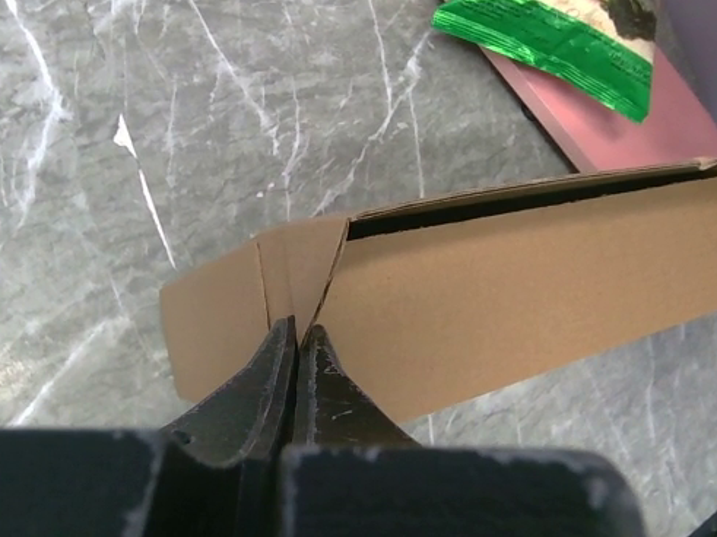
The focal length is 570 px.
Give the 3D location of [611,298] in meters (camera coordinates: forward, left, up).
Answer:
(0.233, -0.100, -0.012)

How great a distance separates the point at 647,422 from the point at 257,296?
428mm

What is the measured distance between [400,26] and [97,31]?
0.23m

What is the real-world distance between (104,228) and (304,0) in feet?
0.75

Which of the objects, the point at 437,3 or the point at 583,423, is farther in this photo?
the point at 437,3

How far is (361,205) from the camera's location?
1.330 feet

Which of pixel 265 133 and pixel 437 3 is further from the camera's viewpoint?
pixel 437 3

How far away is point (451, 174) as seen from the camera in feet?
1.47

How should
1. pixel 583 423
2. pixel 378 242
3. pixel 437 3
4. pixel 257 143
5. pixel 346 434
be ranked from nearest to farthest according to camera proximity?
1. pixel 346 434
2. pixel 378 242
3. pixel 257 143
4. pixel 583 423
5. pixel 437 3

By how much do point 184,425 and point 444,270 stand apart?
128 millimetres

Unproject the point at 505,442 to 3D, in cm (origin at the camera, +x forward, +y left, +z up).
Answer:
(41.7, -10.6, -12.5)

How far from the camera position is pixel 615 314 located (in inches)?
9.20

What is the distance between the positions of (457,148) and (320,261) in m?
0.34

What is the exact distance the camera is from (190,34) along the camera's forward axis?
0.38 m

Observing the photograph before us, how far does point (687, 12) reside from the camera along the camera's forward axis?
62.2cm

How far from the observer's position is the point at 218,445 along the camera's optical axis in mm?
71

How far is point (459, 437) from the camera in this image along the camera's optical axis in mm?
400

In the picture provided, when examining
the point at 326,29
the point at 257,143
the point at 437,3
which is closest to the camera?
the point at 257,143

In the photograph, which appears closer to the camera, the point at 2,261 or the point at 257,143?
the point at 2,261

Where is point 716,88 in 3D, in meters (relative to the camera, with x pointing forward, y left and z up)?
(0.629, -0.384, 0.194)

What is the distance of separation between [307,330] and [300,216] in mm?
244

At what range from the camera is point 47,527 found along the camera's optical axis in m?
0.03

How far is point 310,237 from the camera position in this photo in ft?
0.49
